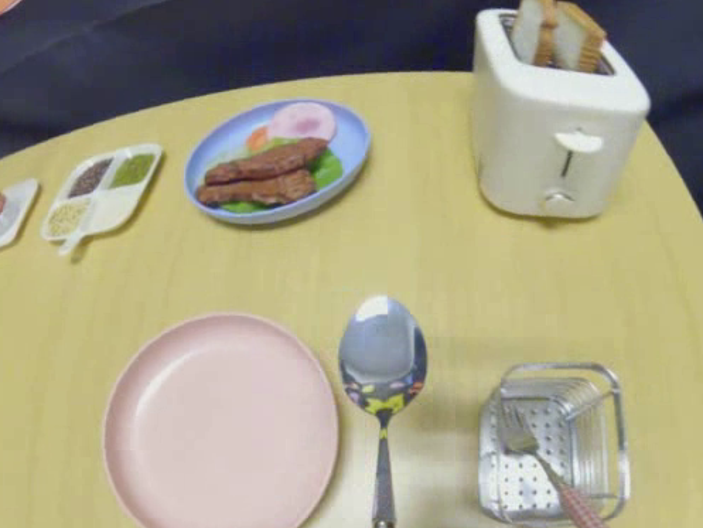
Next, the distance between the spot at (565, 79) and the empty pink plate near (221, 433). Report lengths in centimetres.
=> 40.4 centimetres.
Please report the distance between the lens and the empty pink plate near (221, 433). Report lengths in centimetres.
=> 31.8 centimetres.
Tell me the distance from the viewpoint to the spot at (181, 123). Report lengths in centimetres.
=> 60.2 centimetres.
i need the depth for the spot at (539, 119)
Report lengths in centimetres.
=> 30.4 centimetres.
